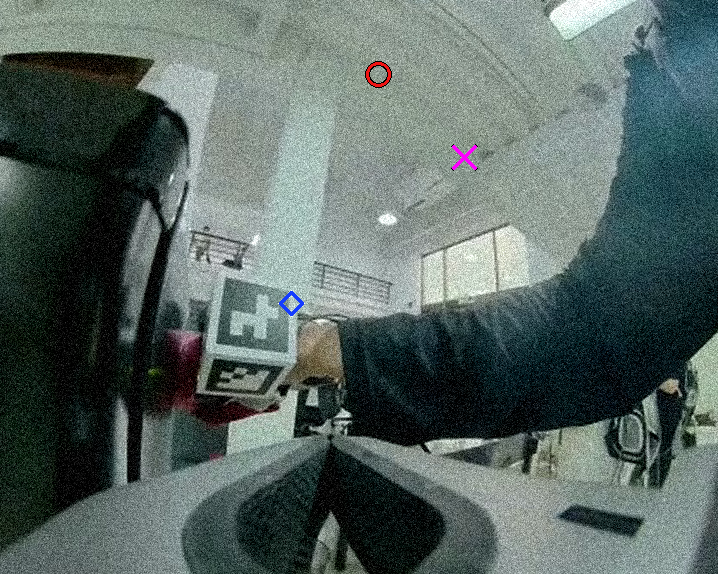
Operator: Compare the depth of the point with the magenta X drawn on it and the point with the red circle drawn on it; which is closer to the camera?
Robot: Closer: the point with the red circle drawn on it
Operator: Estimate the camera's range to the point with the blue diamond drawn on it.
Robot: Somewhere near 0.18 metres.
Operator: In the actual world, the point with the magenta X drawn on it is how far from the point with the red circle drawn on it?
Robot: roughly 0.90 metres
